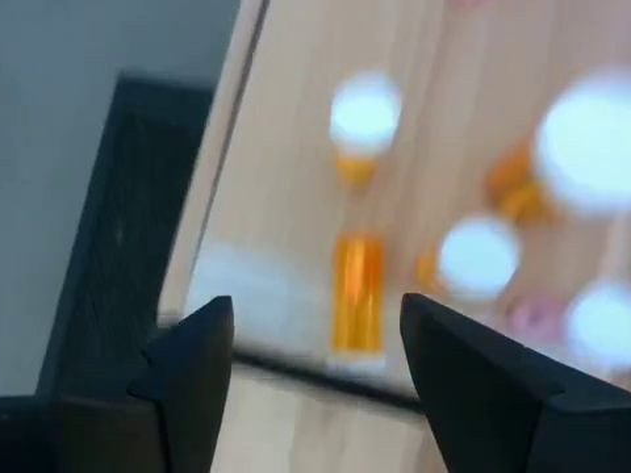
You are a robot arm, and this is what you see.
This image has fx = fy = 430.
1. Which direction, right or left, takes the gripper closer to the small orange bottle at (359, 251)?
right
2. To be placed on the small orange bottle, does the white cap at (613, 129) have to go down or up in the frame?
down
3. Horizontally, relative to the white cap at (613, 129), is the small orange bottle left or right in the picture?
left
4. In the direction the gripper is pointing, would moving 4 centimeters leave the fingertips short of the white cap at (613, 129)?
yep
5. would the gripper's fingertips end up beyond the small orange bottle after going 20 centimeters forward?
yep
